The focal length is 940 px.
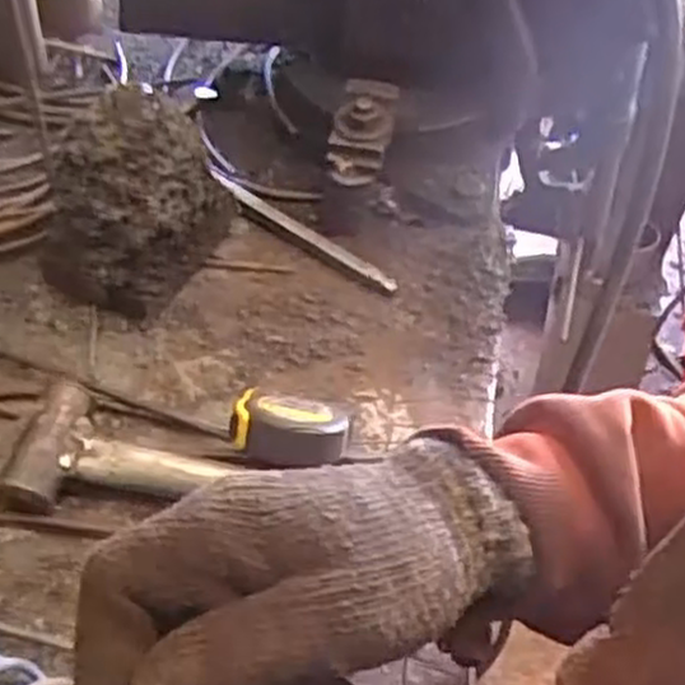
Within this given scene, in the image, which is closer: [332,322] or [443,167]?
[332,322]

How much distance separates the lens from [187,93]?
67.9 centimetres

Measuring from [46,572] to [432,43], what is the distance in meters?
0.41

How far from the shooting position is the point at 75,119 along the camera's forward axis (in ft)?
1.65

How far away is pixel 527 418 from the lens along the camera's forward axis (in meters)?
0.36

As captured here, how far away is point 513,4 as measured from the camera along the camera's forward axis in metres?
0.60

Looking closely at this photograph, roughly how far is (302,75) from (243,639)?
1.505ft

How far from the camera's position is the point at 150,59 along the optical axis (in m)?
0.73

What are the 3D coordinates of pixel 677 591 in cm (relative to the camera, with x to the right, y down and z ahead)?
(8.2, 6.1, 23.3)

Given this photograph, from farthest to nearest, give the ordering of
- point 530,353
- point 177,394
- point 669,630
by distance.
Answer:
point 530,353, point 177,394, point 669,630

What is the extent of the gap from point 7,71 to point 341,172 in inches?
11.73

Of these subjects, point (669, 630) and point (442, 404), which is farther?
point (442, 404)

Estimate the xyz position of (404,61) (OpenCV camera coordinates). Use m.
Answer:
(0.040, -0.184, 0.644)

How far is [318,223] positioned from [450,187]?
0.09 meters

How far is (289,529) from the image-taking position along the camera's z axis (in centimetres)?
28.7

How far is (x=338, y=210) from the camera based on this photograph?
0.62 m

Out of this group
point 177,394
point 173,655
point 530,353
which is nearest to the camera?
point 173,655

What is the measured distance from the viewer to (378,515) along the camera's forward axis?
0.30 m

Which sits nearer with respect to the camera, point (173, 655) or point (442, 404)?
point (173, 655)

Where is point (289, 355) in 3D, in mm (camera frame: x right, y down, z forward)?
(-31, 8, 551)

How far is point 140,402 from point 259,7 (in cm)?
27.8

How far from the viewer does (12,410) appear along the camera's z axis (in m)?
0.51

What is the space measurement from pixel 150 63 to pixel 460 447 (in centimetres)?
51.2
